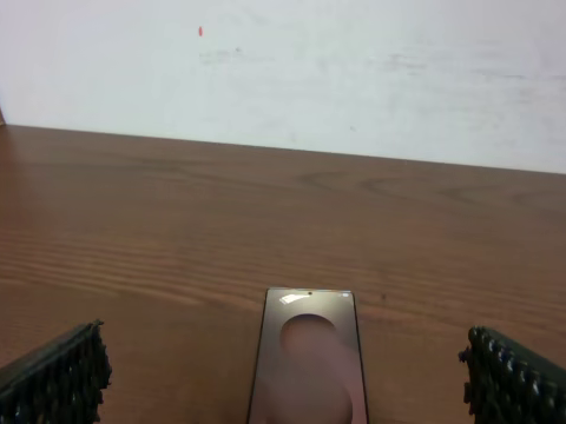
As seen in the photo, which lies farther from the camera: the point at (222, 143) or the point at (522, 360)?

the point at (222, 143)

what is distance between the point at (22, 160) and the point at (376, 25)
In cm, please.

52.2 centimetres

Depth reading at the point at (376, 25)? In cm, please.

51.5 centimetres

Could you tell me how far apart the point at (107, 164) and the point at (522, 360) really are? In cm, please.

56.0 centimetres

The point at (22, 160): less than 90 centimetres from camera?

yes

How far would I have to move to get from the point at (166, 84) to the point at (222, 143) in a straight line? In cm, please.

12.0 centimetres

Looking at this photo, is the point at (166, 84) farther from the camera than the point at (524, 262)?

yes

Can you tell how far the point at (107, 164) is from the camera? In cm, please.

54.2 centimetres

